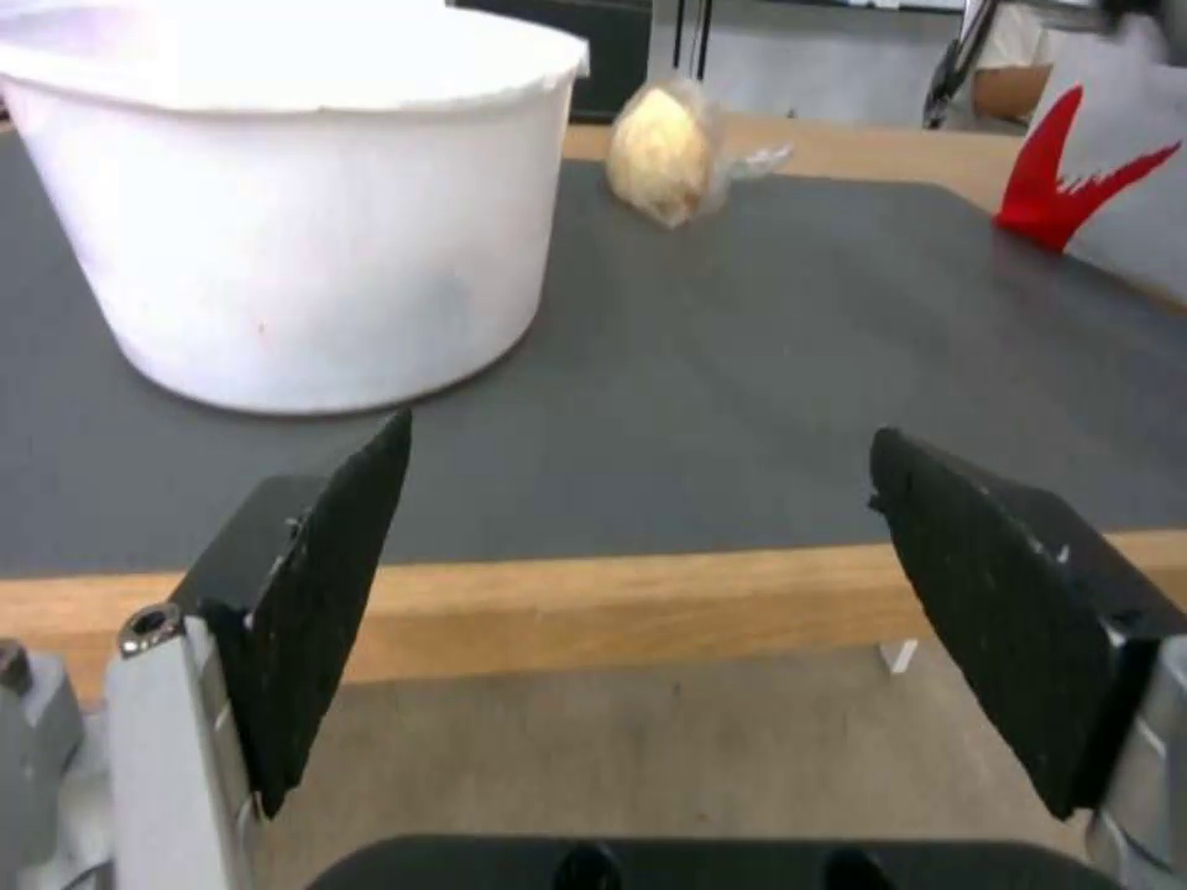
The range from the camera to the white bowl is 18.2 cm.
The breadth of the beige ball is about 7.5 cm.
